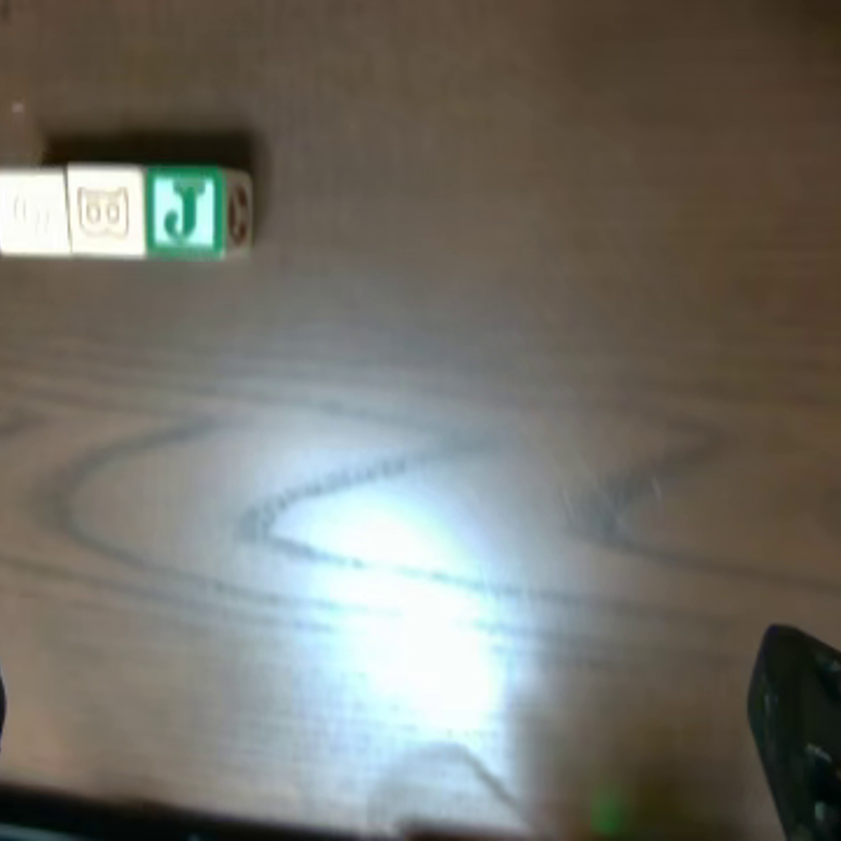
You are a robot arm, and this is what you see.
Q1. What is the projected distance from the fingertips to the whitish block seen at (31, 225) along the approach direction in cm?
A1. approx. 20.8 cm

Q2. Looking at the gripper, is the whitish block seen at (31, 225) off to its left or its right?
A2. left

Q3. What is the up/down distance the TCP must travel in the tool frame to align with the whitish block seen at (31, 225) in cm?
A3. up 2.0 cm

